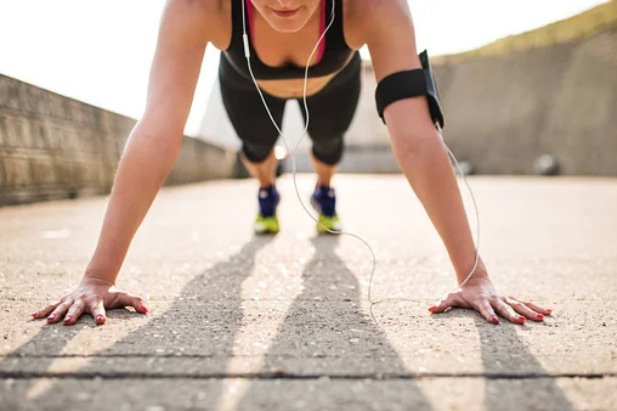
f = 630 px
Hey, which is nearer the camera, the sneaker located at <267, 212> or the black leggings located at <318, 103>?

The black leggings

